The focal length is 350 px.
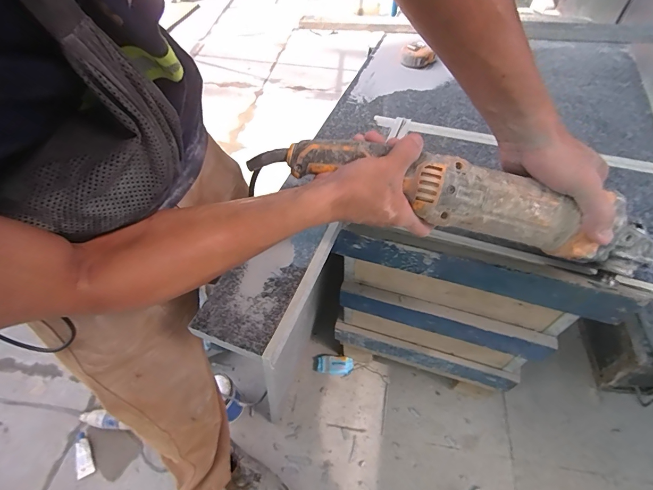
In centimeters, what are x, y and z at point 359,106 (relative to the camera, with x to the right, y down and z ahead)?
(5.8, -24.3, 60.9)

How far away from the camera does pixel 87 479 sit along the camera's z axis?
89.5cm

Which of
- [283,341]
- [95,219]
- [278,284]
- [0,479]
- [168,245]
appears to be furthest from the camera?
[0,479]

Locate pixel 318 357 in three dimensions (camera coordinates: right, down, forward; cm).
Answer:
(-2.6, 34.8, 107.9)

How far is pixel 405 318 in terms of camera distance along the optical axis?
72.9 cm

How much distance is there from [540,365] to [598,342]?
0.546 ft

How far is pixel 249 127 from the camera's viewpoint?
6.069ft

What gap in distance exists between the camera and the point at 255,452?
0.936 meters

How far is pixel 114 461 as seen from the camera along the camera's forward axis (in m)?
0.920

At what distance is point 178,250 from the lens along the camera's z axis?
300mm

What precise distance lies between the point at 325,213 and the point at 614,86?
0.633m

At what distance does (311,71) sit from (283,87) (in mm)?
238

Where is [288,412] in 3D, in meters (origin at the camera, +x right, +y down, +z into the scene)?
(-0.110, 0.482, 1.002)

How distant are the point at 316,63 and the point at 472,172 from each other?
2.197m

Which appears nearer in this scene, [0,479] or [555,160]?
[555,160]

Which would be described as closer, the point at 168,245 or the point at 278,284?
the point at 168,245

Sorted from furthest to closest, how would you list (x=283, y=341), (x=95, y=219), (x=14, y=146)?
(x=283, y=341), (x=95, y=219), (x=14, y=146)

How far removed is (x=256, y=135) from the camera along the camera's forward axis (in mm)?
1843

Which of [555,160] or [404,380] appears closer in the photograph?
[555,160]

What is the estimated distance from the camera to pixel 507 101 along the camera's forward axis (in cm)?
30.8

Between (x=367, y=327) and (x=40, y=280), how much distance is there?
74.4 centimetres

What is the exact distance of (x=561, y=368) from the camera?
102.9 centimetres

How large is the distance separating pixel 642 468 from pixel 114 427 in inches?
54.09
